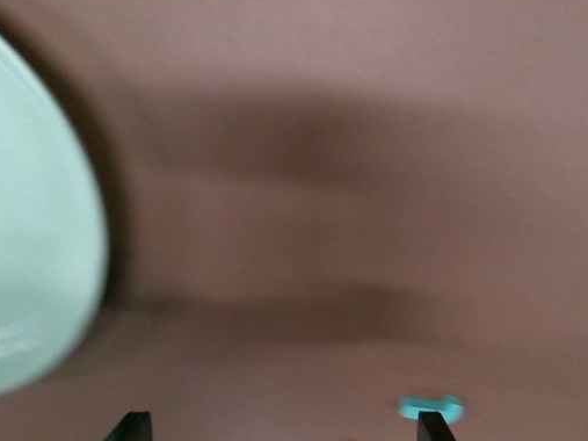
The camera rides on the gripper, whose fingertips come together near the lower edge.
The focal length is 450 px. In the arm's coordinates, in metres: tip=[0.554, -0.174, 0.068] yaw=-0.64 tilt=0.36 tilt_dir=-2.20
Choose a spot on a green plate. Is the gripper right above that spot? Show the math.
Green plate: at (23, 233)
Going straight down, the gripper lands at: (292, 309)
Offset right in the image ≈ -0.124 m
Offset up in the image ≈ 0.047 m
Image right, in the arm's axes = (cos(yaw), sin(yaw)) = (cos(-0.64), sin(-0.64)) = (0.802, -0.597)
Image up, in the arm's axes = (-sin(yaw), cos(yaw)) = (0.597, 0.802)
Move = offset right × image right + offset up × image up = -0.124 × (0.802, -0.597) + 0.047 × (0.597, 0.802) = (-0.071, 0.112) m
Goal = tip + move = (0.554, -0.174) + (-0.071, 0.112) = (0.483, -0.062) m
Length of the move = √((-0.071)² + 0.112²) = 0.133 m
Lined up (within 0.02 m)? 0.133 ≥ 0.02, so no
